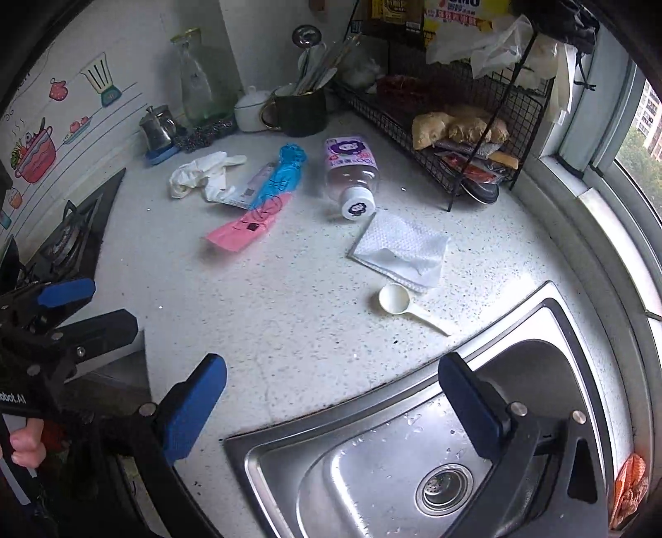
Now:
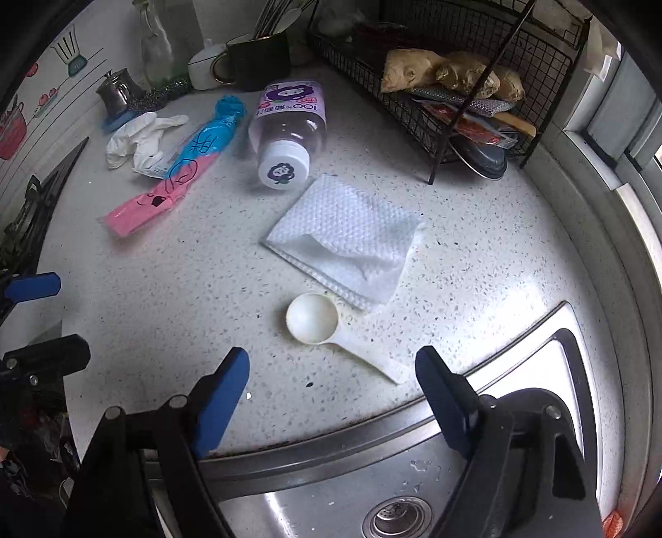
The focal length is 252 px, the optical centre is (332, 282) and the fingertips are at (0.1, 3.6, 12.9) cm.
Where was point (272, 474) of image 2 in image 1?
[372, 413]
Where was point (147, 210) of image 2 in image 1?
[246, 233]
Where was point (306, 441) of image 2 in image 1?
[397, 381]
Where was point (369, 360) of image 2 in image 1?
[430, 321]
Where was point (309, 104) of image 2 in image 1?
[367, 159]
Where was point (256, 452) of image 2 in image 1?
[363, 394]
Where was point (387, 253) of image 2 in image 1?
[433, 257]
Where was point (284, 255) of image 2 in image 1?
[366, 263]
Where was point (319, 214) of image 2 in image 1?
[385, 236]
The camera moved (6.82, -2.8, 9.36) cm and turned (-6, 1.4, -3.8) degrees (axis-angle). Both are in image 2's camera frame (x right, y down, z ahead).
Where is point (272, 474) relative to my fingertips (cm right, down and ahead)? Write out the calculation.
Same point in image 1: (372, 413)
Lens distortion: too large to triangulate
Estimated depth ≈ 11.7 cm
Right of the camera ≈ -3.7 cm
Down from the camera ≈ 11.7 cm
From the fingertips = (right, down, depth) − fingertips = (-3.7, 11.7, 11.7) − (0.1, 3.6, 12.9) = (-3.8, 8.1, -1.2) cm
Between the fingers? no
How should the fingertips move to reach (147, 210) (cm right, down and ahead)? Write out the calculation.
Same point in image 1: (246, 233)
Lens distortion: too large to triangulate
Estimated depth ≈ 17.1 cm
Right of the camera ≈ -16.3 cm
Down from the camera ≈ -6.3 cm
From the fingertips = (right, down, depth) − fingertips = (-16.3, -6.3, 17.1) − (0.1, 3.6, 12.9) = (-16.4, -9.9, 4.2) cm
Between the fingers? no
